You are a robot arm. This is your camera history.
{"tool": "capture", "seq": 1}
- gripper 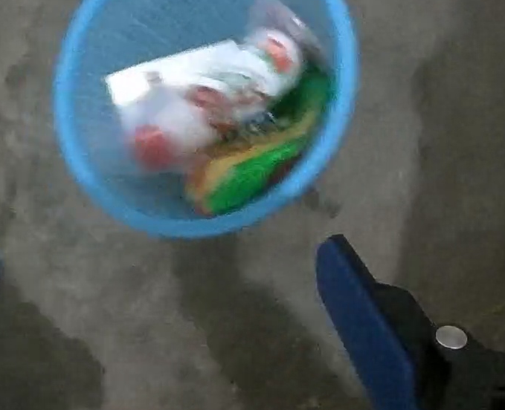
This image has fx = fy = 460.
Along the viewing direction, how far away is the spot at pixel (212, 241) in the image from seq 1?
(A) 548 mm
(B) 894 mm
A

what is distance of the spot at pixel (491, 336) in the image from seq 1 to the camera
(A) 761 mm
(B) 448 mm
B

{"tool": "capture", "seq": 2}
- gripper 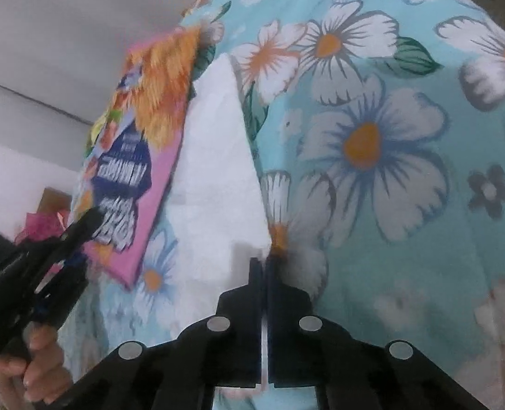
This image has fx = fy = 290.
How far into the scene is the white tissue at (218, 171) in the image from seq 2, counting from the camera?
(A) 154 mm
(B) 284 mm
A

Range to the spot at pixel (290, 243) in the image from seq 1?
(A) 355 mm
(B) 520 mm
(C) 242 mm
B

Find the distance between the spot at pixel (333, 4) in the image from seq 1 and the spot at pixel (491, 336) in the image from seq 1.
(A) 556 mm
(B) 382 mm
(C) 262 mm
B

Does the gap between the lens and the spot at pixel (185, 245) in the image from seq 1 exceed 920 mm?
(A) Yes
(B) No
B

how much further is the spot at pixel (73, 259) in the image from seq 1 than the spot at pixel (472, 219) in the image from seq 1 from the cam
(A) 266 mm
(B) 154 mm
B

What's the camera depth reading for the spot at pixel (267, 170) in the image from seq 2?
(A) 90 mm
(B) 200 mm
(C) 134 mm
C

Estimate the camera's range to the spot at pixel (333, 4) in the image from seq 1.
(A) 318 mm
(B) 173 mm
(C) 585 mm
A

